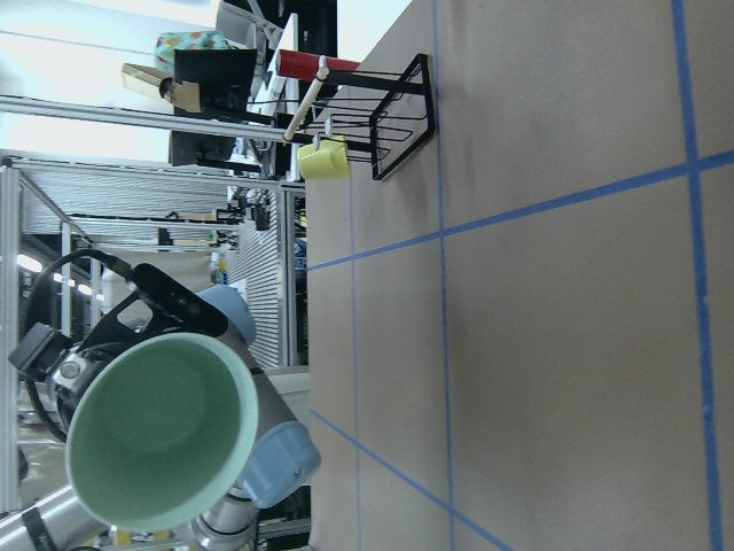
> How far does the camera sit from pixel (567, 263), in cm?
Around 53.5 cm.
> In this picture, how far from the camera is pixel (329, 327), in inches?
The camera is 52.0 in from pixel (329, 327).
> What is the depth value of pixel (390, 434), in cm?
About 96.6 cm.
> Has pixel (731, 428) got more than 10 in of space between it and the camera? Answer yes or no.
Yes.
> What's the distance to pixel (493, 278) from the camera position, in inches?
25.9 in from the camera.
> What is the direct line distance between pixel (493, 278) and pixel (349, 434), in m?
Roughly 0.659 m.
